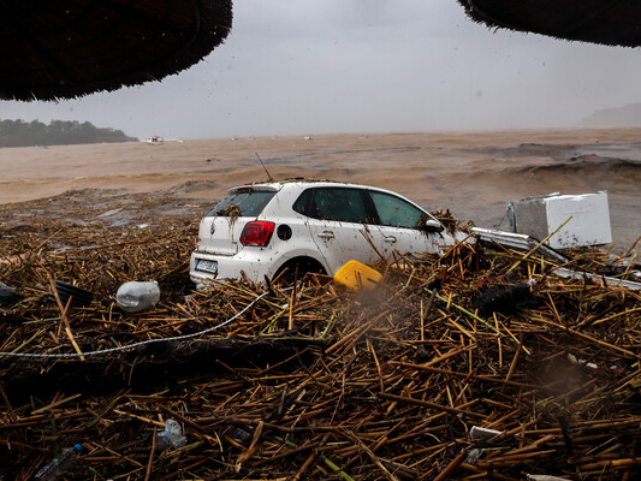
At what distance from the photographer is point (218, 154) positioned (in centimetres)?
4187

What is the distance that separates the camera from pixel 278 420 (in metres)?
2.72

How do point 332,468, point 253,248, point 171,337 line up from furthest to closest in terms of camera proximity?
point 253,248
point 171,337
point 332,468

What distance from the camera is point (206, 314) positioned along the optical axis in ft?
12.9

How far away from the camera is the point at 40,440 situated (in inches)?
94.2

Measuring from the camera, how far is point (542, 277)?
4239 mm

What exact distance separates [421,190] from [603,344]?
17.2m

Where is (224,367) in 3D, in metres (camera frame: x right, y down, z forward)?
(-0.72, 0.95, 3.27)

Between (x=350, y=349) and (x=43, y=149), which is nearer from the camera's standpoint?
(x=350, y=349)

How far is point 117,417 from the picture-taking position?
8.91 ft

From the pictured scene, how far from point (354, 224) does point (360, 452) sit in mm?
3586

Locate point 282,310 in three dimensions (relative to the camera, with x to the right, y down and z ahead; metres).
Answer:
(-0.34, 0.62, 3.88)

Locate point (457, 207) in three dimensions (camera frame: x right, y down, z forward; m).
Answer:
(5.02, -1.21, 16.20)

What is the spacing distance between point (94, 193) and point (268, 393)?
24.1 meters

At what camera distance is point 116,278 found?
5.46 metres

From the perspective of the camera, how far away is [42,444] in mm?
2429

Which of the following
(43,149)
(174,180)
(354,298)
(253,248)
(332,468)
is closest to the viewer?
(332,468)

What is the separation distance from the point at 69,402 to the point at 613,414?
3364mm

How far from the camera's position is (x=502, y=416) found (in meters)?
2.65

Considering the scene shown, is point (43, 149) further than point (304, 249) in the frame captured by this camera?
Yes

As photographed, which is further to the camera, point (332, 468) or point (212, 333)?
point (212, 333)

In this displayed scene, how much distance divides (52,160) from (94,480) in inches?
2071

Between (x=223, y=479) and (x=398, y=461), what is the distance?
0.95 metres
